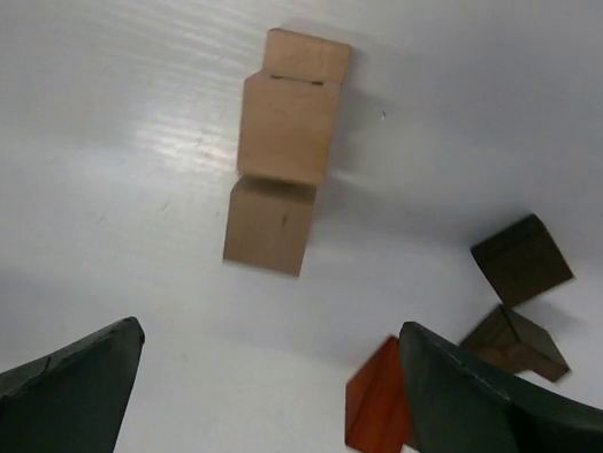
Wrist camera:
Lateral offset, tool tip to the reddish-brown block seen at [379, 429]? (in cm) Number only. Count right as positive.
5.1
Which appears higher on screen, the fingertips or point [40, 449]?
the fingertips
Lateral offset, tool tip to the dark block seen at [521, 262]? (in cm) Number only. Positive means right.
10.3
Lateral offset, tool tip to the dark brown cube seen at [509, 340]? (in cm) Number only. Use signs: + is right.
10.2
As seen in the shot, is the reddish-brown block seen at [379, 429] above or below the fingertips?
below
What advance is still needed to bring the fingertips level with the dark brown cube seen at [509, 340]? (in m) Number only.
0.021
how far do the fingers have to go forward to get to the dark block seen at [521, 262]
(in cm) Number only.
4.2
